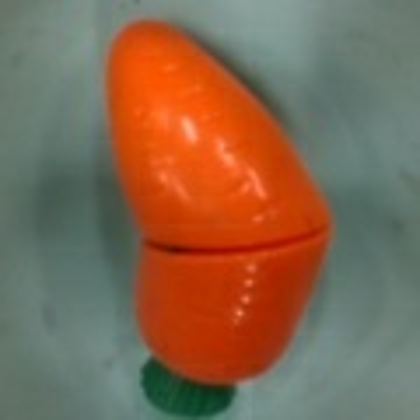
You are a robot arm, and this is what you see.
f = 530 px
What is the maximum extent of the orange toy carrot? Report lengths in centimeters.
5.9
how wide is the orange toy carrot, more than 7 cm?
No.
